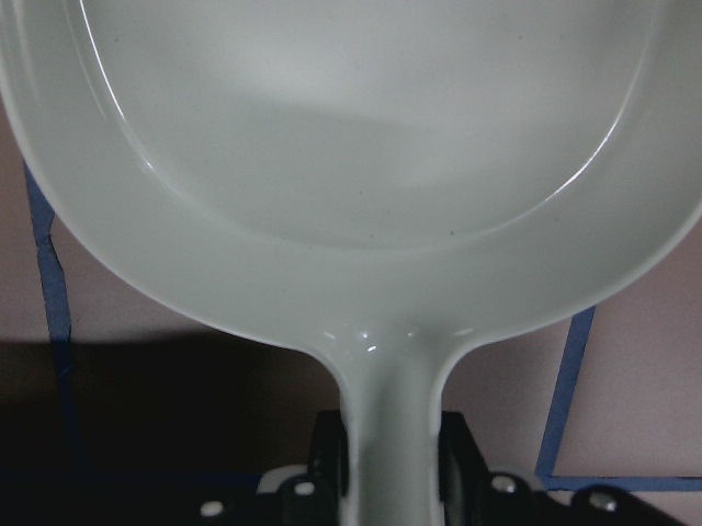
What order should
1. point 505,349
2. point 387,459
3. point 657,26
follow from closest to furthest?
point 387,459
point 657,26
point 505,349

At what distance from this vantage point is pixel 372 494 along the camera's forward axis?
139 millimetres

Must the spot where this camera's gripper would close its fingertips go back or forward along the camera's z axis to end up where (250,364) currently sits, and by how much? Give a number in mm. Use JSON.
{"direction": "forward", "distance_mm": 78}

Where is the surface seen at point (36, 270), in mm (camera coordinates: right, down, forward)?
(-136, 3, 218)

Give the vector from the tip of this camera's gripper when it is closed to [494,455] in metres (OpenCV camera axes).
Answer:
(0.061, 0.041, 0.102)

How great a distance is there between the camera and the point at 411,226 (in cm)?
20.0

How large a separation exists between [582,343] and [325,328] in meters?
0.143

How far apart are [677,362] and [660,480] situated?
73 mm

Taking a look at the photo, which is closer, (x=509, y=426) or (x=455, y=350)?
(x=455, y=350)

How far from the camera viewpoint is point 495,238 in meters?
0.193

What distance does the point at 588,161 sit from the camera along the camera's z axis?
0.190 metres

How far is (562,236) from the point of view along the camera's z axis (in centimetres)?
18.1

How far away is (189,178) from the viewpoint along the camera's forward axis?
0.624 feet

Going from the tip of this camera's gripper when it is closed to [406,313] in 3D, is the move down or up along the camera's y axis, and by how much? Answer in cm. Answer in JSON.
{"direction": "up", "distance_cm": 4.1}

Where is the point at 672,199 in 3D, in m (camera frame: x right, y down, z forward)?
(0.101, -0.020, 0.160)

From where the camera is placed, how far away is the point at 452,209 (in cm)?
19.8

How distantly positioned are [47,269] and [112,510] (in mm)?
131

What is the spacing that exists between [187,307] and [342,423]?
57 mm

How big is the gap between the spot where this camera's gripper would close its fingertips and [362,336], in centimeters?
3.5

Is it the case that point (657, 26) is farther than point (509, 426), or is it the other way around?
point (509, 426)

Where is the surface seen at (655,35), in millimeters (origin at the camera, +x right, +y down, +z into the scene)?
(104, -78, 174)

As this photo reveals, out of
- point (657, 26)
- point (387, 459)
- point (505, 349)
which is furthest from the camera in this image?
point (505, 349)

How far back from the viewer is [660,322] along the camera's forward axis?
24.2 centimetres

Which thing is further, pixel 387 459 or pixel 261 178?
pixel 261 178

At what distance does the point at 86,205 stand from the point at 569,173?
166mm

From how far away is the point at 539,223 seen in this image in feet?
0.623

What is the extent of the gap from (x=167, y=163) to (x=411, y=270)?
0.099 m
